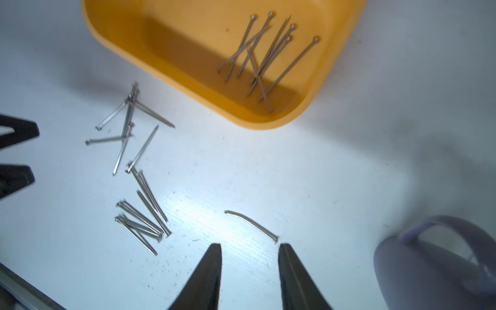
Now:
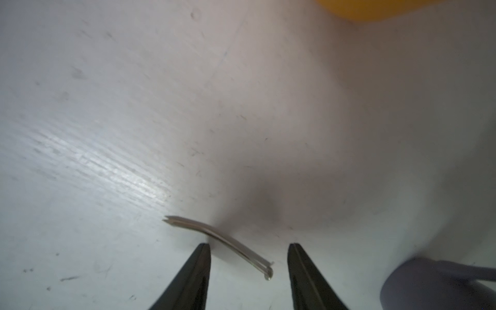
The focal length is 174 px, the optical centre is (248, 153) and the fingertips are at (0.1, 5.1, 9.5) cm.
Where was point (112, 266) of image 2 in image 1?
[209, 235]
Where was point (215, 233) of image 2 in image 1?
[246, 218]
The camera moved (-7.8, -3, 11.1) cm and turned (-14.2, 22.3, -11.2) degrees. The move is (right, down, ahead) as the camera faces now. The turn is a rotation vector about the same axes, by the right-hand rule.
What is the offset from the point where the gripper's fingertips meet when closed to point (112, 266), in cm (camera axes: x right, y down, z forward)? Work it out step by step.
In image 1: (209, 235)
Lens distortion: small
Without the rotation = (209, 235) rotated by (14.2, -22.3, 11.2) degrees = (120, 180)
Parallax in y = 180 − 266 = -86 px
Pixels from centre = 180 − 153 = 27 px
Depth = (focal length × move down − pixels from centre × move ahead) ÷ parallax = (174 × (-3) − 27 × 11.1) ÷ (-86) = (-522 − 299.7) ÷ (-86) = -821.7 ÷ (-86) = 9.6 cm
Right of the camera ≈ -7.5 cm
Down from the camera ≈ 5.8 cm
From the fingertips = (right, down, depth) − fingertips = (-7.5, 5.8, 9.6) − (0.1, 5.1, 9.5) = (-7.6, 0.7, 0.1) cm
Between the fingers? no
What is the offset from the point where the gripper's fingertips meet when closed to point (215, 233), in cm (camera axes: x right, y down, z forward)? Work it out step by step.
In image 1: (246, 218)
Lens distortion: small
Without the rotation = (246, 218) rotated by (14.2, -22.3, 11.2) degrees = (167, 167)
Parallax in y = 167 − 233 = -66 px
Pixels from centre = 167 − 153 = 14 px
Depth = (focal length × move down − pixels from centre × move ahead) ÷ parallax = (174 × (-3) − 14 × 11.1) ÷ (-66) = (-522 − 155.4) ÷ (-66) = -677.4 ÷ (-66) = 10.3 cm
Right of the camera ≈ -1.9 cm
Down from the camera ≈ 4.4 cm
From the fingertips = (right, down, depth) − fingertips = (-1.9, 4.4, 10.3) − (0.1, 5.1, 9.5) = (-2.0, -0.7, 0.8) cm
Between the fingers? maybe
